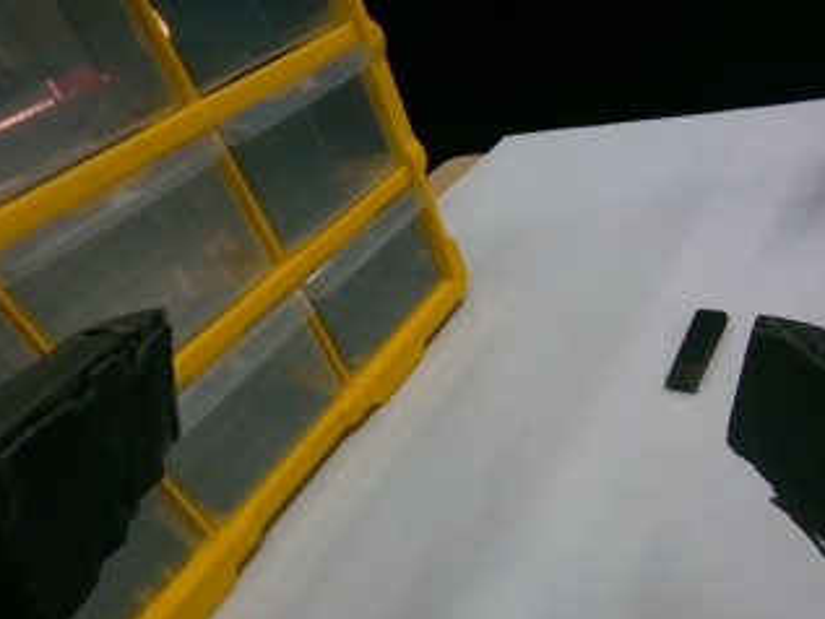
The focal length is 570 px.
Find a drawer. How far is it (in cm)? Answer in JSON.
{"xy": [154, 248], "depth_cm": 26.9}
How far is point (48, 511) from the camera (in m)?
0.06
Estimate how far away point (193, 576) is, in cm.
28.9
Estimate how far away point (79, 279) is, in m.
0.25
